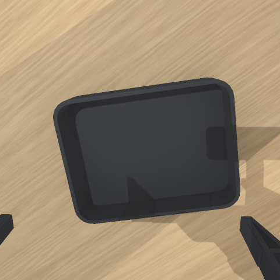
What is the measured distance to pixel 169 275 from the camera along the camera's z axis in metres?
0.307

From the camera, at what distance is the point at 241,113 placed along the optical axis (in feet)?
0.838

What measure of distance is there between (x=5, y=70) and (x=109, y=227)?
18.1 cm

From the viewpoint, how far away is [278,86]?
9.73 inches

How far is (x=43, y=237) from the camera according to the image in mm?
303

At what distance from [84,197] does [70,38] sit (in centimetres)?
14.7

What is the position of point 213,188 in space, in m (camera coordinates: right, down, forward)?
(0.072, 0.047, 0.273)

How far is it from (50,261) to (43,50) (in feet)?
0.713

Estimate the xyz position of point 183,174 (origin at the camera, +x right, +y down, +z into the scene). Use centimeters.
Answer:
(4.2, 3.3, 27.1)

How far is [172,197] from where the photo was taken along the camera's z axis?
27.6 cm

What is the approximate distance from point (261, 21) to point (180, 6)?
0.226ft

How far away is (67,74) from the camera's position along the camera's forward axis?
0.256 m

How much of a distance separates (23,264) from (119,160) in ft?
0.537

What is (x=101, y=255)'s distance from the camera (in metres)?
0.305

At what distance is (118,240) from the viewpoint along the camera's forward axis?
29.9cm

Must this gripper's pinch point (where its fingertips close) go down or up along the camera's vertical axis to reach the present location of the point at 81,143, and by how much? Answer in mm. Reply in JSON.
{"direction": "up", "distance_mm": 33}

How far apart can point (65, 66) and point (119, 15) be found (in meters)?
0.065

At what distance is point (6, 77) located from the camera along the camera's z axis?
0.260 meters

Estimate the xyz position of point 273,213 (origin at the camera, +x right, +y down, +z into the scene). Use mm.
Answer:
(135, 74, 280)

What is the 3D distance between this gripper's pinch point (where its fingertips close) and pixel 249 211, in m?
0.199
